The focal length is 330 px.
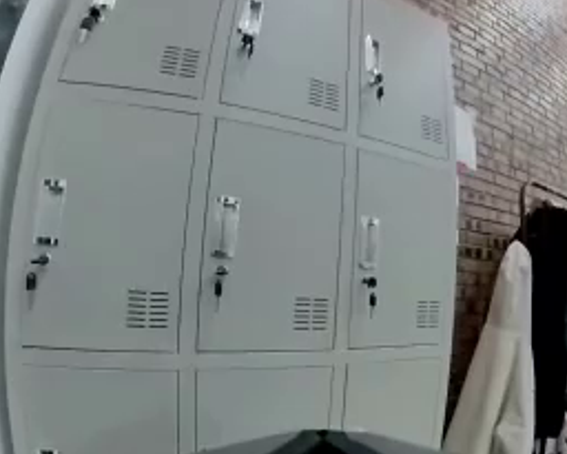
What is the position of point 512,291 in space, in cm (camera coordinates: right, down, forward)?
(77.7, 20.0, 96.6)

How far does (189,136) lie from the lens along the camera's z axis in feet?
1.917

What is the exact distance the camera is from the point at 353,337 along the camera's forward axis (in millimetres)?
627

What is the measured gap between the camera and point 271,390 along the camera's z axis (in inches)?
22.12

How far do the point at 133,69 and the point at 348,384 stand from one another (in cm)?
72.0

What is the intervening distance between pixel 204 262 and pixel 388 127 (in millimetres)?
491

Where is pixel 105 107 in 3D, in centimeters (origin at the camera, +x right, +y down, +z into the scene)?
(-30.5, -21.0, 54.4)

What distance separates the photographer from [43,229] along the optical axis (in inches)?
19.17

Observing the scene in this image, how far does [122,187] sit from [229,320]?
11.24 inches

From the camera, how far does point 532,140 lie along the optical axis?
62.99 inches

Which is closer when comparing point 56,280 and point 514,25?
point 56,280

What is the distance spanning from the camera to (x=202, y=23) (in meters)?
0.619

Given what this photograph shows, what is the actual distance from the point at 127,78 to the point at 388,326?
0.693 m

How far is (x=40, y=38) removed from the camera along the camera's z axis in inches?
20.35

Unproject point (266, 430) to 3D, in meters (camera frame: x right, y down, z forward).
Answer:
(-0.037, 0.374, 0.546)

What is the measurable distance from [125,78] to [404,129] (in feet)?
1.908

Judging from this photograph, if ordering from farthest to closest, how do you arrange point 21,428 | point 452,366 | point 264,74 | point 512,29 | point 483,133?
point 512,29 → point 483,133 → point 452,366 → point 264,74 → point 21,428

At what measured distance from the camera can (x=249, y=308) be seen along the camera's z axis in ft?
1.880

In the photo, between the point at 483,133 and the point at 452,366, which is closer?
the point at 452,366

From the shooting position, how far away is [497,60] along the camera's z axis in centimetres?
157.0

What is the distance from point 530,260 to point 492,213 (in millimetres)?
429

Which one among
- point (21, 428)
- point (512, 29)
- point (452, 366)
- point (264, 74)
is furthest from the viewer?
point (512, 29)
